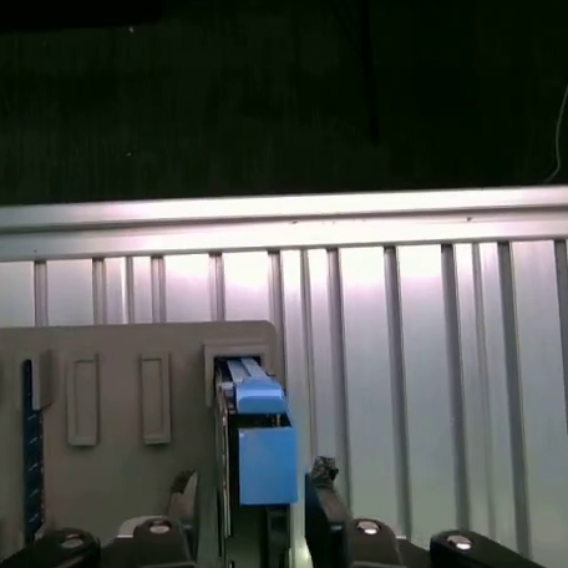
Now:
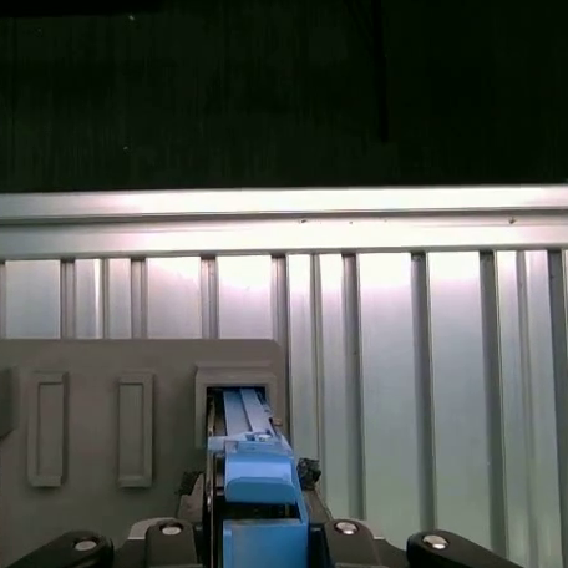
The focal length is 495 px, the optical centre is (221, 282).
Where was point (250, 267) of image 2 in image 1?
[251, 261]
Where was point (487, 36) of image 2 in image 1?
[471, 41]
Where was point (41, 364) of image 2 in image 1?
[79, 345]
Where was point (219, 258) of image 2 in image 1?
[224, 254]
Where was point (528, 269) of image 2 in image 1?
[482, 259]
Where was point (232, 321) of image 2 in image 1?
[236, 307]
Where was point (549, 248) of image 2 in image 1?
[499, 241]
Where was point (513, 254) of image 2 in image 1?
[469, 246]
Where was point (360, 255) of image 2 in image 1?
[341, 250]
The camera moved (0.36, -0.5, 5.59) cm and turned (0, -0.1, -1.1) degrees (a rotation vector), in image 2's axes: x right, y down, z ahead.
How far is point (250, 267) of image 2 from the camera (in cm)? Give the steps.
Same point in image 1: (251, 261)
Lens distortion: small
Corrected for the turn = (251, 261) rotated by (0, 0.1, 1.1) degrees = (252, 262)
Parallax in y = 262 − 267 = -5 px, too small to triangulate
Depth ≈ 27.9 cm
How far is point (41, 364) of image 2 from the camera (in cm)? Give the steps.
Same point in image 1: (79, 345)
Lens distortion: small
Corrected for the turn = (79, 345) rotated by (0, 0.1, 1.1) degrees = (79, 342)
Parallax in x = 79 − 41 = 38 px
Pixels from centre = 79 − 221 = -142 px
Depth = (focal length × move right − pixels from centre × move ahead) / parallax = (495 × 0.36 − (-142) × 5.59) / 38 = (178.2 − (-793.78)) / 38 = 971.98 / 38 = 25.6 cm
